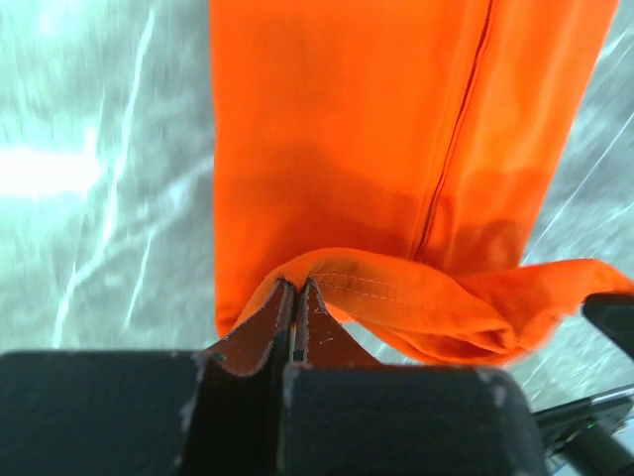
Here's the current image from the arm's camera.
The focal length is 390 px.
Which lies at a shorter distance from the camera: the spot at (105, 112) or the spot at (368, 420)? The spot at (368, 420)
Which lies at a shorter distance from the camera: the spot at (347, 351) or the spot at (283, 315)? The spot at (347, 351)
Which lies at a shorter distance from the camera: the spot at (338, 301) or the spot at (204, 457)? The spot at (204, 457)
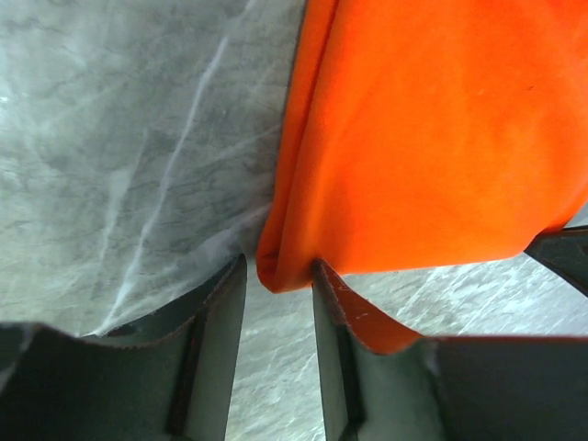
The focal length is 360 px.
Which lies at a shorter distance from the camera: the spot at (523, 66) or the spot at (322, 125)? The spot at (322, 125)
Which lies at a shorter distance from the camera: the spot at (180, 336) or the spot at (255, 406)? The spot at (180, 336)
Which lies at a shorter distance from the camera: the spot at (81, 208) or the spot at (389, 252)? The spot at (81, 208)
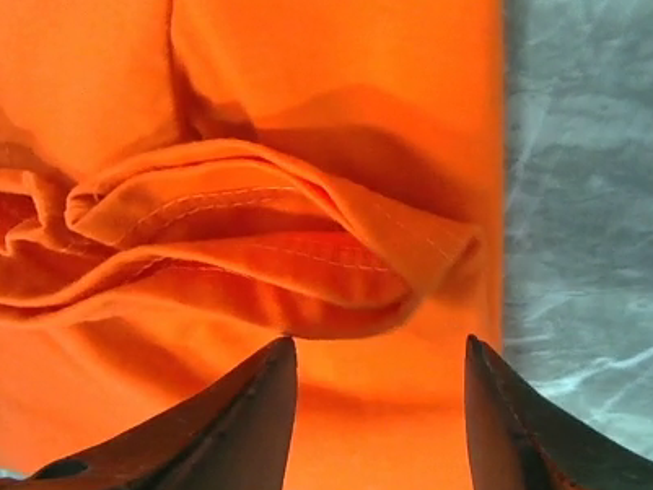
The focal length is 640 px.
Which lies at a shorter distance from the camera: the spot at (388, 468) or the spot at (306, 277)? The spot at (306, 277)
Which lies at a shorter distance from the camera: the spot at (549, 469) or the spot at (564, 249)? The spot at (549, 469)
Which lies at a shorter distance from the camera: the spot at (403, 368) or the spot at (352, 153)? The spot at (352, 153)
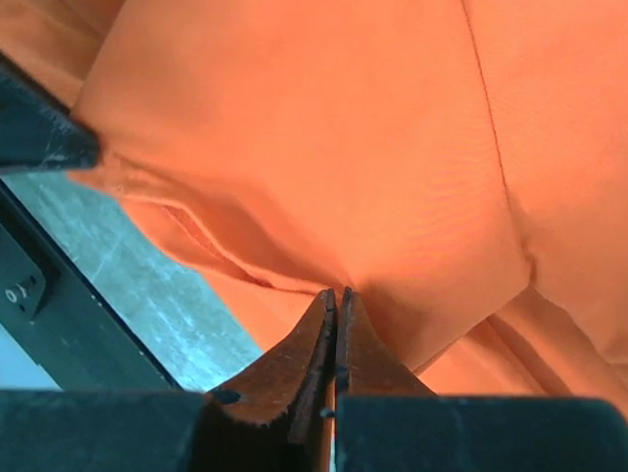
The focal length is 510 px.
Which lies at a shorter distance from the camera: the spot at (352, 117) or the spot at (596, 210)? The spot at (596, 210)
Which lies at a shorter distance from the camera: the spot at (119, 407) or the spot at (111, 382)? The spot at (119, 407)
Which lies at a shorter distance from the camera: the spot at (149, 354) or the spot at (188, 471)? The spot at (188, 471)
